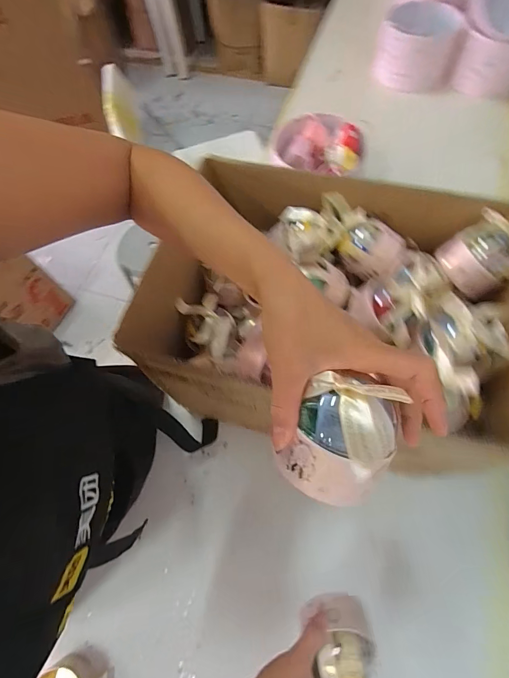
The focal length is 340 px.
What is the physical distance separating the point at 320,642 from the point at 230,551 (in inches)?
9.70

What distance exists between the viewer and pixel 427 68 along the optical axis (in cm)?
104.1

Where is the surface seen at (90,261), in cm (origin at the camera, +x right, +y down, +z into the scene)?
(-85.5, -41.1, 178.9)

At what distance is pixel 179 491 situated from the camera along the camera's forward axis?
24.43 inches

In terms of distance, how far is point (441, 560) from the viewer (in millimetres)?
525

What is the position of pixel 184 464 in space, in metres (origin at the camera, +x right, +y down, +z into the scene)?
(-0.129, 0.233, 0.639)

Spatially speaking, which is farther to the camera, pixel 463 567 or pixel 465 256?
pixel 463 567

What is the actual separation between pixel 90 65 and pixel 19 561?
220.5 cm

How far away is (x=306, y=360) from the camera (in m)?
0.223

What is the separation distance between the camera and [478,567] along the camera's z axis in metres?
0.512

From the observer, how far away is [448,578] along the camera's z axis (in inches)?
20.18

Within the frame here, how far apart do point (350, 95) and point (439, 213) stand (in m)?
0.923

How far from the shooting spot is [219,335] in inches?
18.95

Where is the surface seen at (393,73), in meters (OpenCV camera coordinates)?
(0.459, -0.874, 1.076)

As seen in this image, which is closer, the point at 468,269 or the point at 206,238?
the point at 206,238

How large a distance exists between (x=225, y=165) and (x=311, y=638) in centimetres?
59.6

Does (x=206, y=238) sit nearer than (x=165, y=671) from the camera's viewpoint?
Yes

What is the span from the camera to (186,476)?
0.630 metres

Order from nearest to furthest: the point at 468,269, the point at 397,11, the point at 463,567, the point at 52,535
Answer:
the point at 52,535 < the point at 468,269 < the point at 463,567 < the point at 397,11

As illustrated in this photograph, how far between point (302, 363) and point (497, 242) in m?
0.385

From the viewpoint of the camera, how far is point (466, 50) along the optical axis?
3.192 ft

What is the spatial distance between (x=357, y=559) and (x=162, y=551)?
323 mm

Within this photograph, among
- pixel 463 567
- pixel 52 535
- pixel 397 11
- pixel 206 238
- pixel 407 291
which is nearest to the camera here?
pixel 206 238
